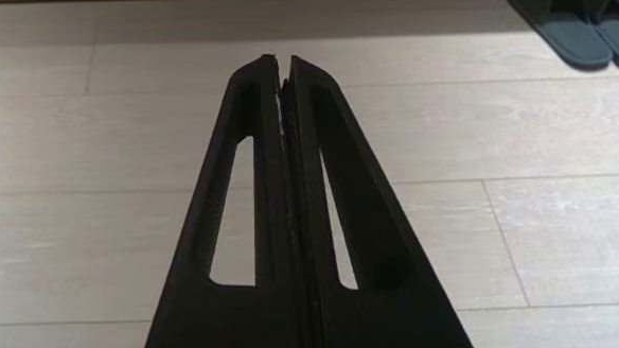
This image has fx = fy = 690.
- What's the distance to the slippers at pixel (576,17) from the camera position (millimetres)? Roughly is fine. Reply in plain English.
- 1238 mm, roughly.
- Am I right that point (149,105) is closer to the camera than point (54,245), or not?
- no
- Camera-to-point (220,42) range (millimetres)? Roughly is fine. Reply in plain English.
- About 1157 mm.
- camera distance: point (94,293) less than point (68,39)?
- yes
- Which one's nearer, point (25,121) or point (364,6)? Reply in plain English.
- Point (25,121) is closer to the camera.
- What is the Euclidean distance between point (54,245) and the slippers at pixel (576,17) (millimetres)? Roughly is fine. Reply in plain English.
- The distance is about 943 mm.
